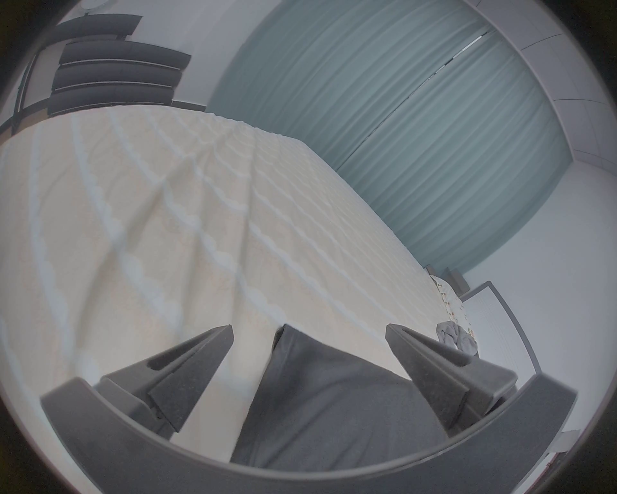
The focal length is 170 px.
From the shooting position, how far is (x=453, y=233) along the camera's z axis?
1247 millimetres

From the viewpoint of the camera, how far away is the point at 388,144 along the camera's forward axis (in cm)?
112.9

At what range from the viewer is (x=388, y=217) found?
1.391 metres

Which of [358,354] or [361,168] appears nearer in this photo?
[358,354]

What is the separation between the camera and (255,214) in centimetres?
24.4

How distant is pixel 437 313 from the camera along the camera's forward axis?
65.9 centimetres

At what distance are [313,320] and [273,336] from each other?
59 millimetres

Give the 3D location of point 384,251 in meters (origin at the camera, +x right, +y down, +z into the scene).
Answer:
(0.292, 0.018, 0.596)

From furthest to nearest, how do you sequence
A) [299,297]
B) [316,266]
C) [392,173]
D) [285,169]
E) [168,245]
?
[392,173] → [285,169] → [316,266] → [299,297] → [168,245]

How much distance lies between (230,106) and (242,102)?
0.160 meters

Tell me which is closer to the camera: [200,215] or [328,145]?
[200,215]

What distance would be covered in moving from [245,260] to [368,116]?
1.493 meters

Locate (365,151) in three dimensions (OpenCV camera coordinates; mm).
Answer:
(484, -786, 1208)

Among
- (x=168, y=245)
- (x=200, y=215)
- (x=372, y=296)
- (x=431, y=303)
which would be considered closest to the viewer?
(x=168, y=245)

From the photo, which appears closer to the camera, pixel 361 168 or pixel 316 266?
pixel 316 266

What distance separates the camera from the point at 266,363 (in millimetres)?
129

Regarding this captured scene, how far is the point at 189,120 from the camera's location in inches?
11.13

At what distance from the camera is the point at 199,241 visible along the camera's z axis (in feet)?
0.499

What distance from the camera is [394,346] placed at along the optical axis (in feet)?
0.262

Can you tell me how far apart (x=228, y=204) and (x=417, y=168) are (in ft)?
4.903

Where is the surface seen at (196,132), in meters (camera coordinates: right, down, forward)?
(-0.240, -0.248, 0.275)

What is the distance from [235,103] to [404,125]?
1607 mm

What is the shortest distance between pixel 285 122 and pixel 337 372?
1.699 meters
